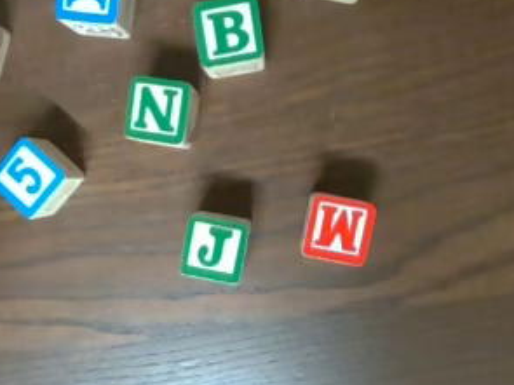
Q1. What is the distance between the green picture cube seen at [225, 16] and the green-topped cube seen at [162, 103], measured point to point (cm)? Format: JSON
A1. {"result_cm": 4.9}

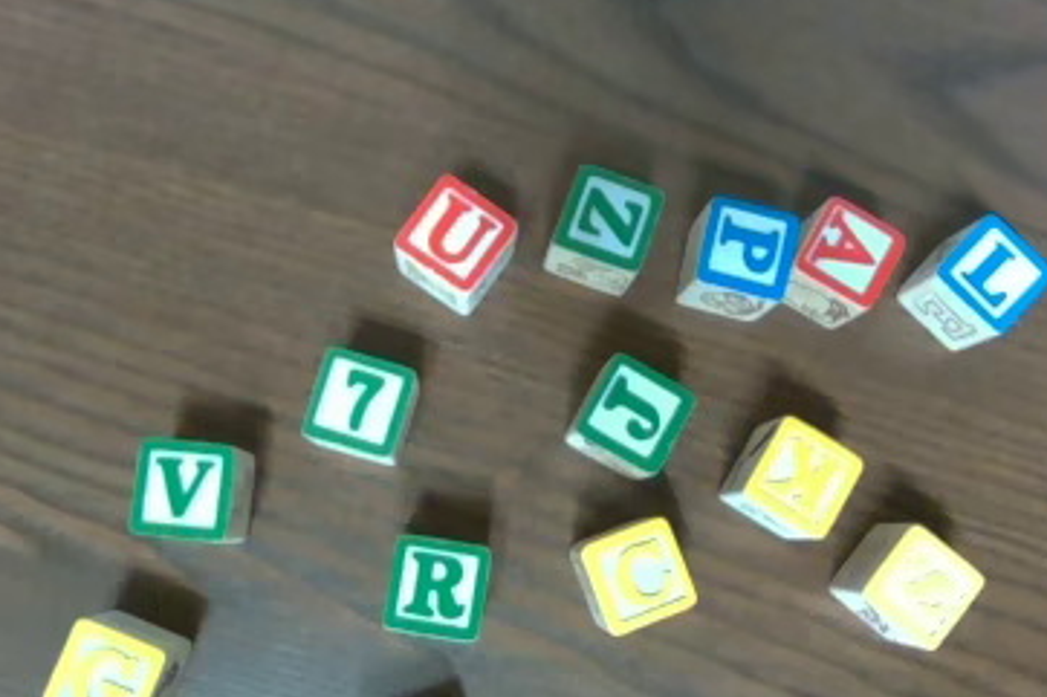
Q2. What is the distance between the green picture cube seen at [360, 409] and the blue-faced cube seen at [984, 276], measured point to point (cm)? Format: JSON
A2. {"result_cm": 20.8}

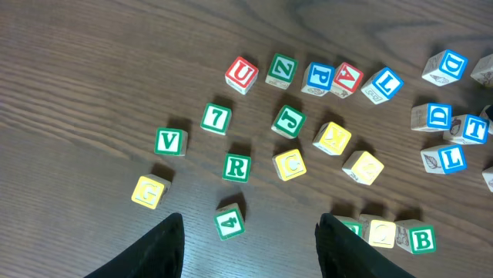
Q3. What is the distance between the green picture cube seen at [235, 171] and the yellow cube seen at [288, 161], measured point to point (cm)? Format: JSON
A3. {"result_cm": 6.3}

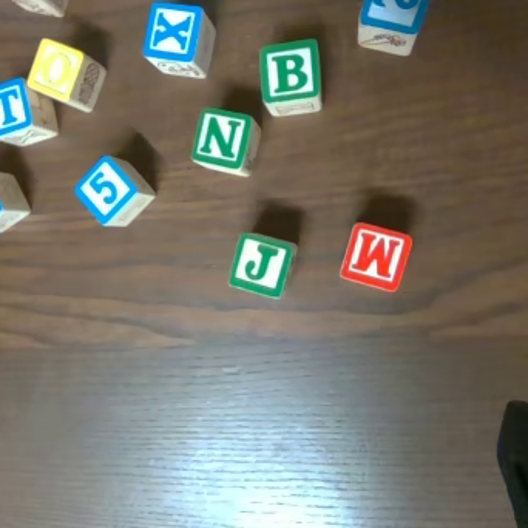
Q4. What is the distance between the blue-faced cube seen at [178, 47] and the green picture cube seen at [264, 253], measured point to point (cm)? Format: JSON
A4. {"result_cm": 12.2}

